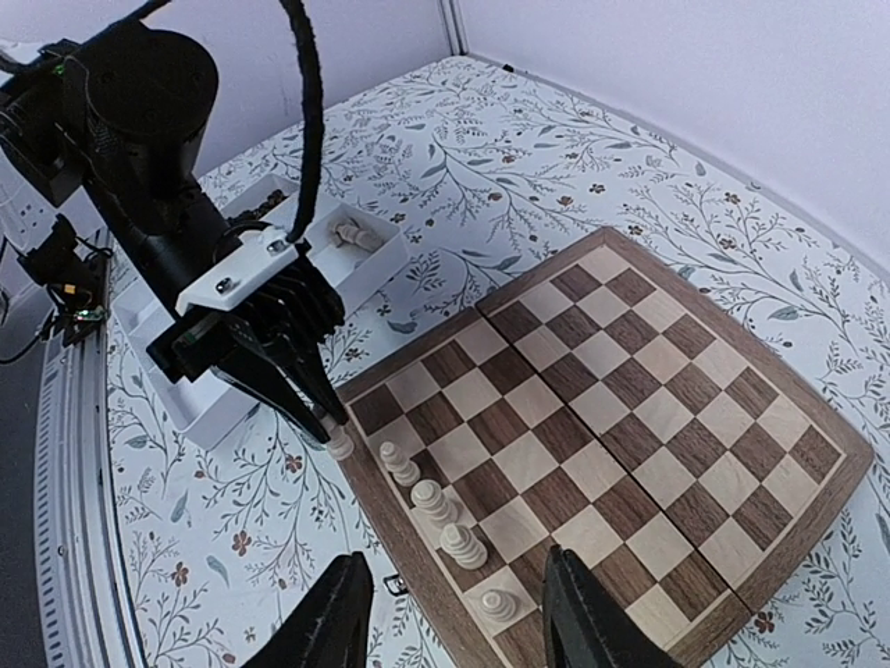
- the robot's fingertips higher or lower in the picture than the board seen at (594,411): Lower.
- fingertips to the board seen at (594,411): 0.215 meters.
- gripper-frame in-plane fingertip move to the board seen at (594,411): Right: 0.093 meters / down: 0.081 meters.
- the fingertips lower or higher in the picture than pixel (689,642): Higher.
